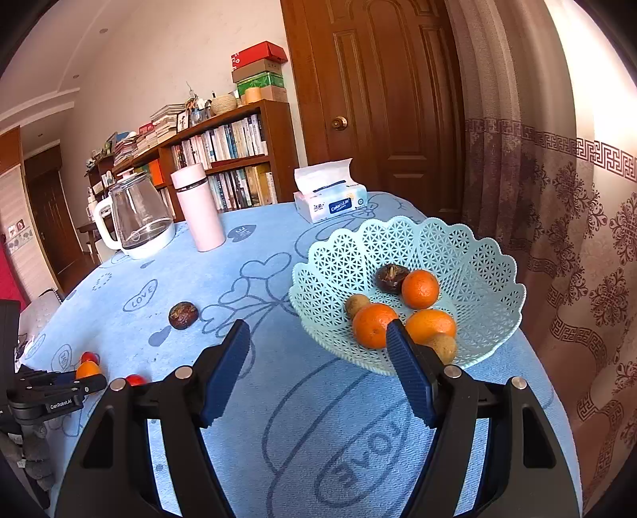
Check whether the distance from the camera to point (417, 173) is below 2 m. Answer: Yes
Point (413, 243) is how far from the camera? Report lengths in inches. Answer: Approximately 11.1 in.
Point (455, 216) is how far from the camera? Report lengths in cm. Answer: About 106.7 cm from the camera.
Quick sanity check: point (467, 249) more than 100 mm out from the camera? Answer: Yes
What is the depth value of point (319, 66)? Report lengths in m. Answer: The depth is 0.913 m.
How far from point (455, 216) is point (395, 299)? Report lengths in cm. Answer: 105.8 cm or so.
